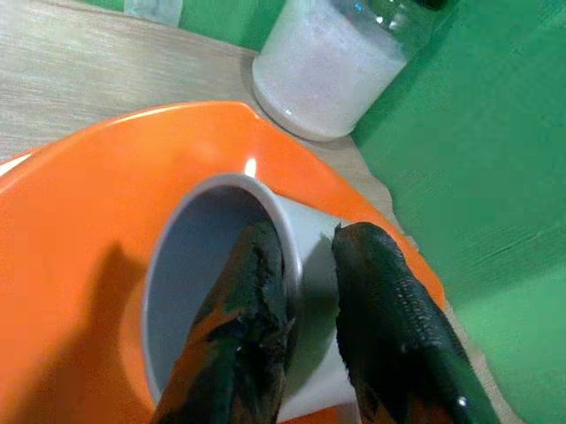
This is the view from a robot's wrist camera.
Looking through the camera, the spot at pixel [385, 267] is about 2.7 inches away.
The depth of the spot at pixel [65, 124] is 7.8 inches.
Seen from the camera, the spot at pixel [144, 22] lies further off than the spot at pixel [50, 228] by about 6.6 inches.
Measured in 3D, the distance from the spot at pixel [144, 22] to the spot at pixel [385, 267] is 11.8 inches.
